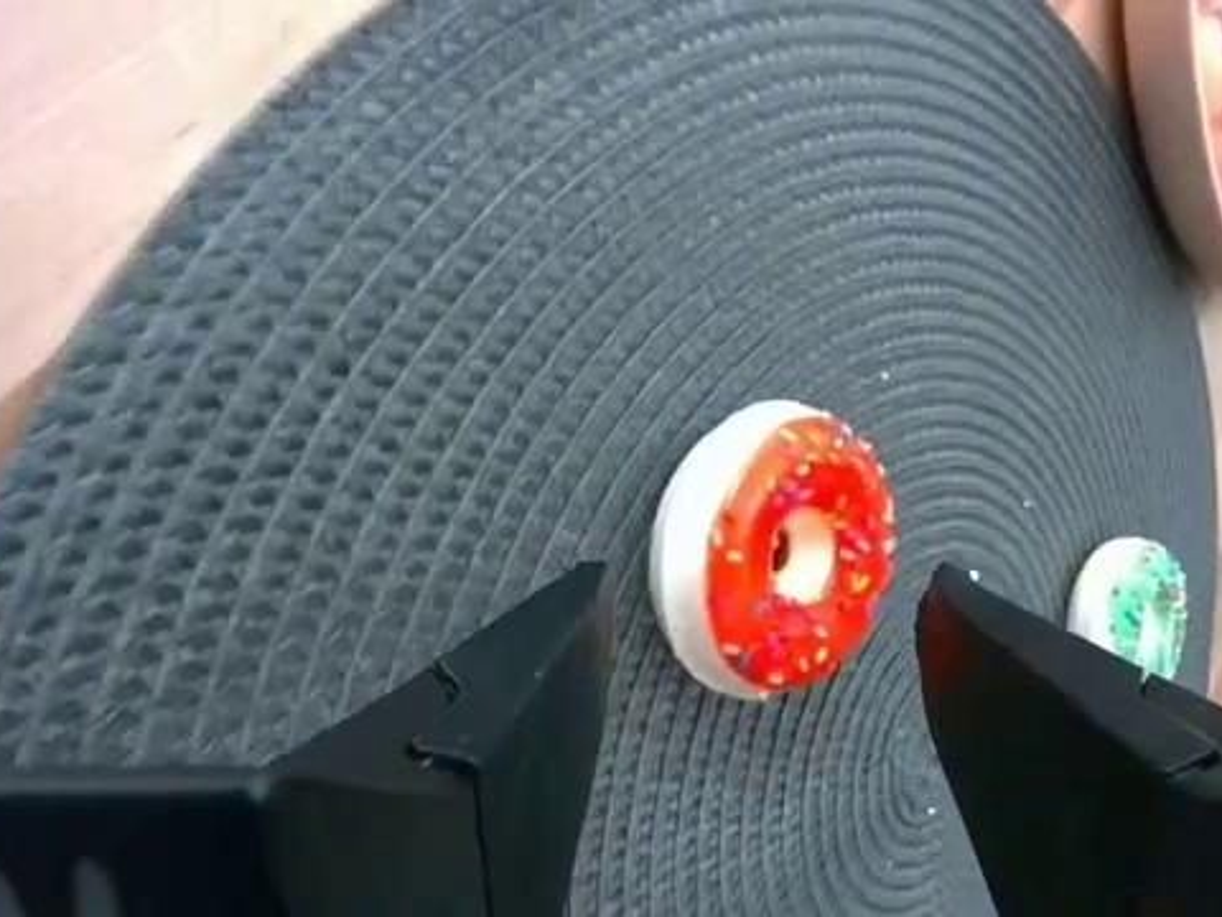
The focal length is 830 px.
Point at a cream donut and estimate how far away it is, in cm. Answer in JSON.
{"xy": [775, 526], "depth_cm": 13.2}
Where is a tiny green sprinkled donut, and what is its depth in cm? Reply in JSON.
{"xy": [1131, 612], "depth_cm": 22.7}
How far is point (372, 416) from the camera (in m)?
0.106
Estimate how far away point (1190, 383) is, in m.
0.287
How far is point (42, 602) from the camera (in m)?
0.085
